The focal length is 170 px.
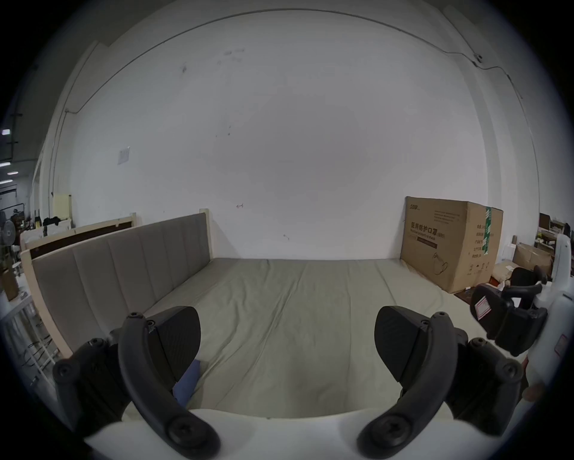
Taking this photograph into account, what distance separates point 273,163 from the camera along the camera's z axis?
1.118 m

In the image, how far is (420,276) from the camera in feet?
2.766

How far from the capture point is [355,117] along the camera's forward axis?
39.88 inches

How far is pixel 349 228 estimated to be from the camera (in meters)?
1.180

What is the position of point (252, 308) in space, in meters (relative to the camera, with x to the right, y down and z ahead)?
(-0.143, 0.319, 0.651)

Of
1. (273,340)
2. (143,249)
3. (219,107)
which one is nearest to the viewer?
(273,340)

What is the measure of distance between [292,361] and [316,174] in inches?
42.02

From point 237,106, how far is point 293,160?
0.626 metres

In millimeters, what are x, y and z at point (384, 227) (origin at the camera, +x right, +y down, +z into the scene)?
(738, -29, 1165)

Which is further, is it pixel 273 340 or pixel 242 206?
pixel 242 206

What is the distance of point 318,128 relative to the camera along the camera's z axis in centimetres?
105.2

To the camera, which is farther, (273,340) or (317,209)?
(317,209)

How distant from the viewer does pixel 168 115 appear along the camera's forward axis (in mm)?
1048

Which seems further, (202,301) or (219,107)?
(219,107)

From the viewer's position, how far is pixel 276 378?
13.17 inches

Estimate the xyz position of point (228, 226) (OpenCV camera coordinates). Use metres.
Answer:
(-0.438, -0.030, 1.221)

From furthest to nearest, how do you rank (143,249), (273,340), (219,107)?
(219,107) → (143,249) → (273,340)

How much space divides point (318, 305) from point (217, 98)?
1576 millimetres

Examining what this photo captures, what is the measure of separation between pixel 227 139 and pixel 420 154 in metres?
1.538

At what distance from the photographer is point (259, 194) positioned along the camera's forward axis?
1165 mm

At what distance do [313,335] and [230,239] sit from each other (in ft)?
3.116

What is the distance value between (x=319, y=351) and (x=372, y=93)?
5.448ft

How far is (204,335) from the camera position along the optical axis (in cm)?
46.5
